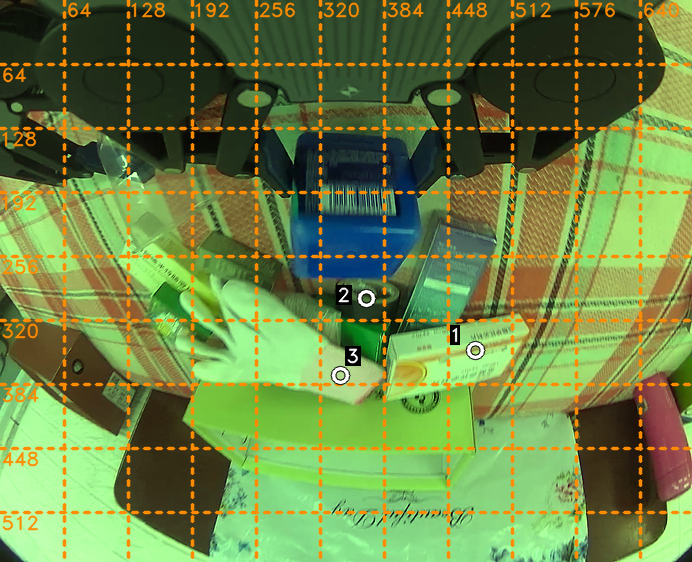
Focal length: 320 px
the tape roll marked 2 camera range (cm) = 22.5
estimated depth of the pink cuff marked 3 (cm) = 22.9
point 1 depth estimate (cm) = 21.7
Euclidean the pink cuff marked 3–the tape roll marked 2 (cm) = 6.1
